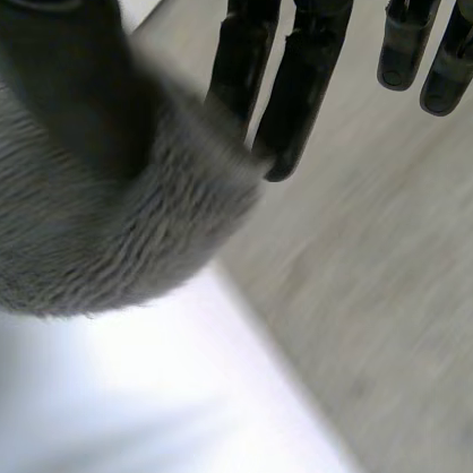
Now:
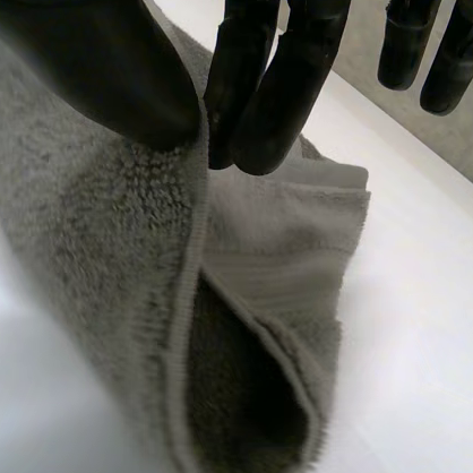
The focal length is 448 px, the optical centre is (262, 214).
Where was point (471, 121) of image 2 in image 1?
[256, 258]
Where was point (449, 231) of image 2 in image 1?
[174, 388]
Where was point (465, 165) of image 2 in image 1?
[245, 298]
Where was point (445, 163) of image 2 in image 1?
[227, 293]
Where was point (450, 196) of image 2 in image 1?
[206, 338]
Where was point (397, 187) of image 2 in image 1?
[138, 334]
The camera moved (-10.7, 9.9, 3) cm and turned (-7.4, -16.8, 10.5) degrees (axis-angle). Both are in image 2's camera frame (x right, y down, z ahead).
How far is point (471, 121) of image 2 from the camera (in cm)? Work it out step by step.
Match in image 1: (256, 258)
Lens distortion: small
With the camera's turn undone = (256, 258) rotated by (7.4, 16.8, -10.5) degrees = (393, 188)
Parallax in x = 393 - 471 = -78 px
Pixels from centre = 393 - 262 = 131 px
Depth = (focal length * move right - pixels from centre * move ahead) / parallax = (448 * (-10.7) - 131 * 3) / (-78) = (-4793.6 - 393) / (-78) = -5186.6 / (-78) = 66.5 cm
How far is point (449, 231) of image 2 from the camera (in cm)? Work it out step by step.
Match in image 1: (174, 388)
Lens distortion: small
With the camera's turn undone = (174, 388) rotated by (7.4, 16.8, -10.5) degrees = (333, 324)
Parallax in x = 333 - 449 = -116 px
Pixels from centre = 333 - 262 = 71 px
Depth = (focal length * move right - pixels from centre * move ahead) / parallax = (448 * (-10.7) - 71 * 3) / (-116) = (-4793.6 - 213) / (-116) = -5006.6 / (-116) = 43.2 cm
